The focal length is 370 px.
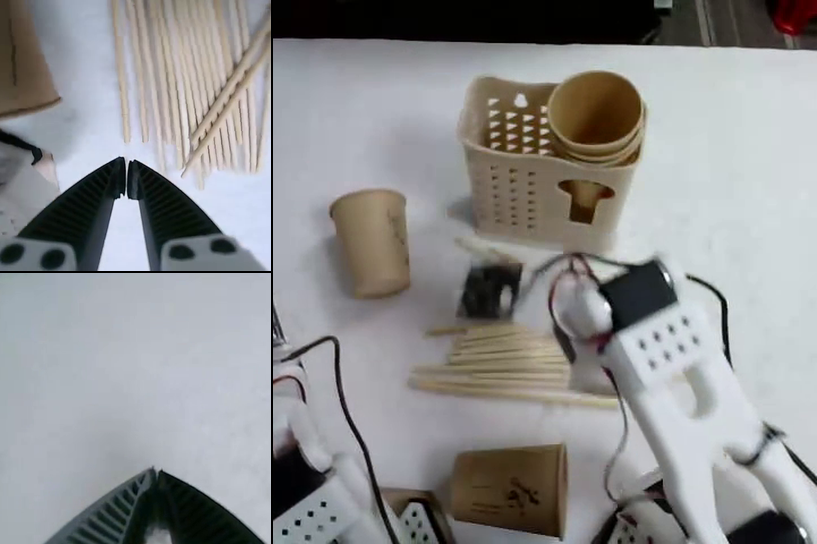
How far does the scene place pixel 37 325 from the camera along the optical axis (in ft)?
0.94

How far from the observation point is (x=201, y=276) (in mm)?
262

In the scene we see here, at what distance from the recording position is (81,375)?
24.9 cm

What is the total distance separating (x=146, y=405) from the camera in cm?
22.1

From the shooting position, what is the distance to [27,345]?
0.28m

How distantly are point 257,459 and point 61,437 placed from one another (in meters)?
0.12

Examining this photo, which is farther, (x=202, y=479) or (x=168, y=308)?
(x=168, y=308)

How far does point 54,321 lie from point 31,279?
5.9 centimetres

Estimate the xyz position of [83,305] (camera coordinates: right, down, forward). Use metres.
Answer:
(-0.039, -0.078, 0.283)

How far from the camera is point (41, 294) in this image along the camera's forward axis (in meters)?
0.30

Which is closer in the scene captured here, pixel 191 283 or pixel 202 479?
pixel 202 479

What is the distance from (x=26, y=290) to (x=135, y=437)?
17.5 cm

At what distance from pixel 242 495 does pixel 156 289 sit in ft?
0.54

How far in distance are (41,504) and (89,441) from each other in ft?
0.14

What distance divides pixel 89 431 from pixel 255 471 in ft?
0.33

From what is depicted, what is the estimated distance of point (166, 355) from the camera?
23.5 cm

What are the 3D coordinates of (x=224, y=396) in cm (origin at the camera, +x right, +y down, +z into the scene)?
(5.1, -0.7, 20.7)

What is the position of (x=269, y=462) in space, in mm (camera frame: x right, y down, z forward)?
(68, 27, 181)

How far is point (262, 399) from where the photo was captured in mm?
198

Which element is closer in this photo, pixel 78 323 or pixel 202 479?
pixel 202 479

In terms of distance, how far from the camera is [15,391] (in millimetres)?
259
